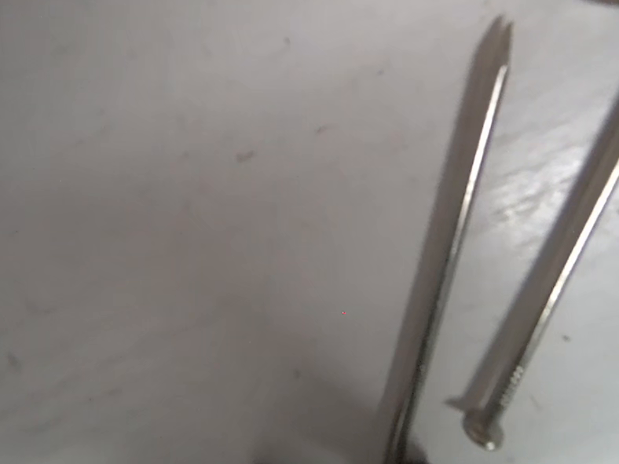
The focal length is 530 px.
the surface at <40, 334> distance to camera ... 7.9 centimetres
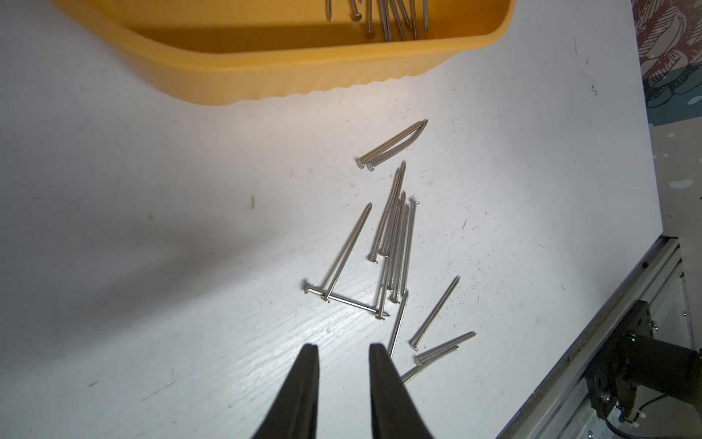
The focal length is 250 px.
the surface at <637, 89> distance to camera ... 41.9 centimetres
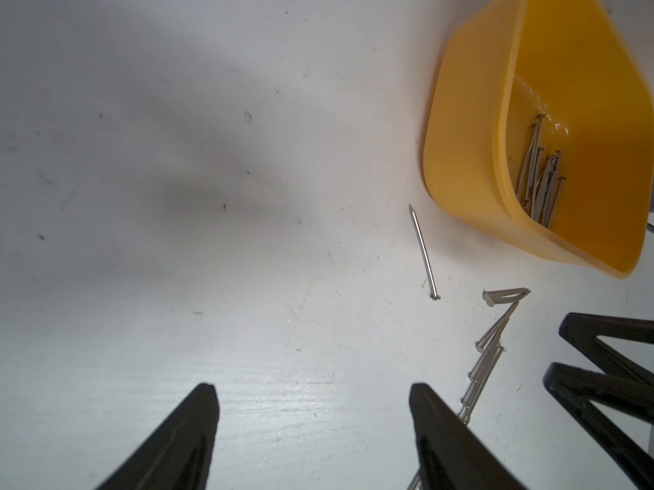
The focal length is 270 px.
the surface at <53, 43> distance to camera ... 10.6 centimetres
